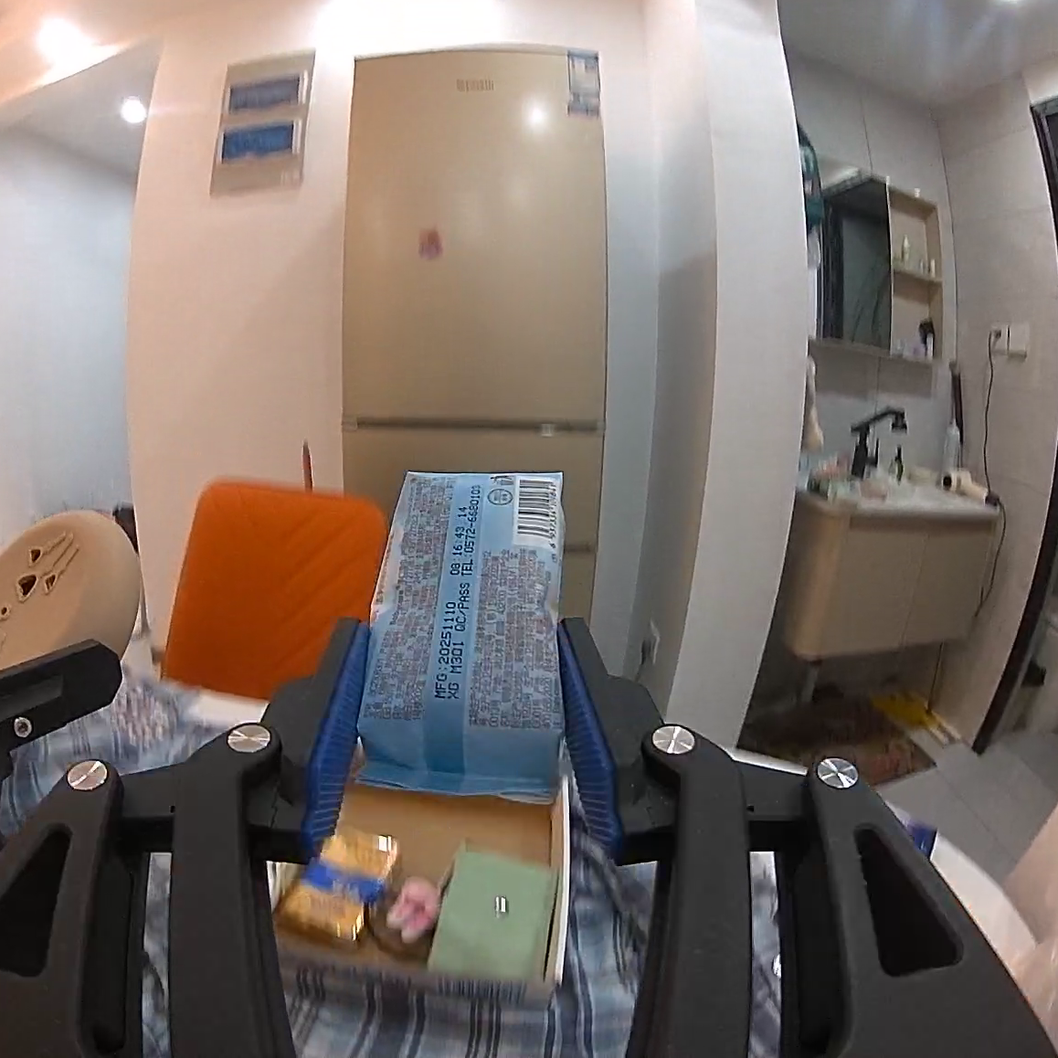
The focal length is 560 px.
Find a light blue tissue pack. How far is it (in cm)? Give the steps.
Position in the image: (471, 623)
Opposite edges: (368, 636), (554, 637)
Apparent span = sqrt((554 - 368)^2 + (637 - 636)^2) = 186 px
True span: about 3.8 cm
Distance = focal length * true span / apparent span = 560 * 3.8 / 186 = 11.4 cm
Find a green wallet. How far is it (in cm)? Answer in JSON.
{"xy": [492, 917], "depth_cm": 26.0}
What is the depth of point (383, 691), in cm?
10.4
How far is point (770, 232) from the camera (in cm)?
100.6
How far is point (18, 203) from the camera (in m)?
1.978
